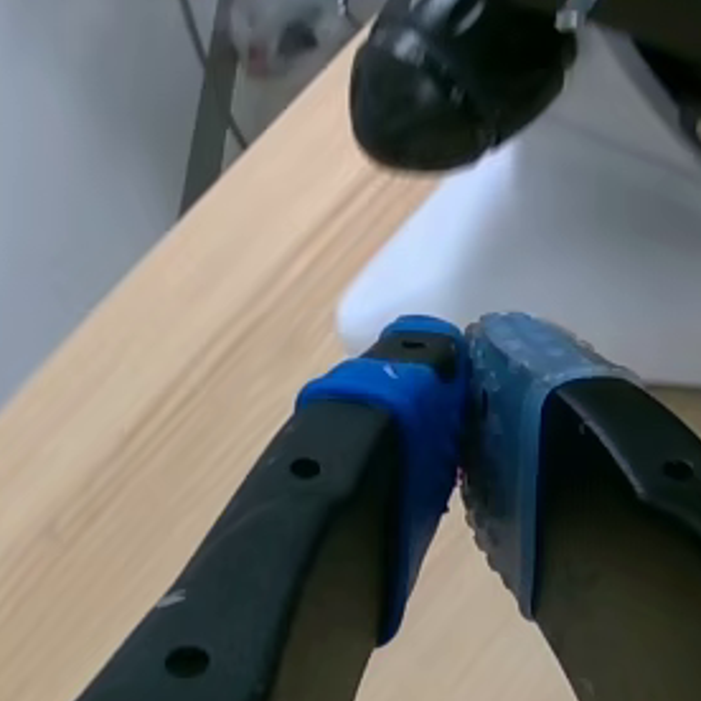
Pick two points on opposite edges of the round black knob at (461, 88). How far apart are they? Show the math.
Real span ~ 4.9 cm
Edges: (385, 6), (508, 138)
Span in pixels = sqrt((508 - 385)**2 + (138 - 6)**2) = 180 px
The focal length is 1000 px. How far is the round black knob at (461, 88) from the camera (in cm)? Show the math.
Depth = focal length * real span / span in pixels = 1000 * 4.9 / 180 = 27.2 cm
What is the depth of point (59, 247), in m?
1.422
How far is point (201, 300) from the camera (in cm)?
47.1
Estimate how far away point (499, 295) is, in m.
0.331
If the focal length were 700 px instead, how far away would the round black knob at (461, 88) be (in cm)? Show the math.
Depth = focal length * real span / span in pixels = 700 * 4.9 / 180 = 19.1 cm
